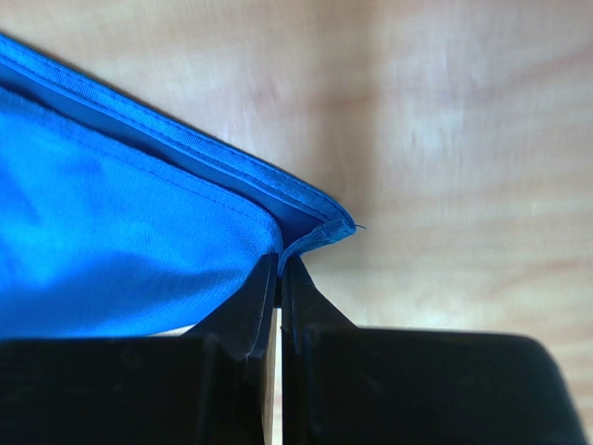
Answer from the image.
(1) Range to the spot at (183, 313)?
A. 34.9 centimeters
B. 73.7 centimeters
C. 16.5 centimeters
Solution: C.
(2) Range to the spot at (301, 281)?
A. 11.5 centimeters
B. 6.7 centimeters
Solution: A.
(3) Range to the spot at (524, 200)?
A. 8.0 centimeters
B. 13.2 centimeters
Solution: B.
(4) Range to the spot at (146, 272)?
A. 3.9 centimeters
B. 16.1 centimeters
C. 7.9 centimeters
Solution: B.
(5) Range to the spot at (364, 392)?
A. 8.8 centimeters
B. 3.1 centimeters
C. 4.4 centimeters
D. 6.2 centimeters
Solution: B.
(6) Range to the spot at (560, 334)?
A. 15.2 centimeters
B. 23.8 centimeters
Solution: A.
